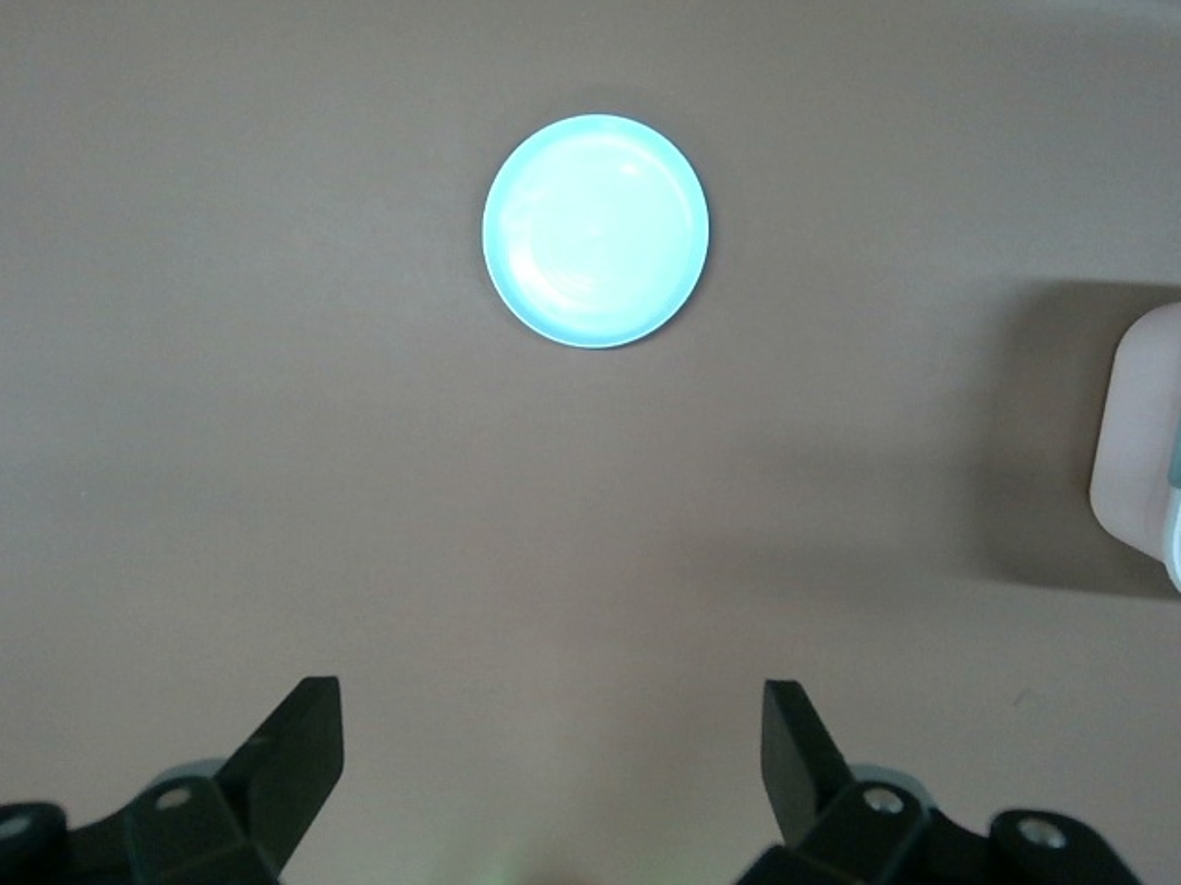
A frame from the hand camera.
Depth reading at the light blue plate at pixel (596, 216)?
59.1 cm
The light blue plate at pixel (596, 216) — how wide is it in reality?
18.4 cm
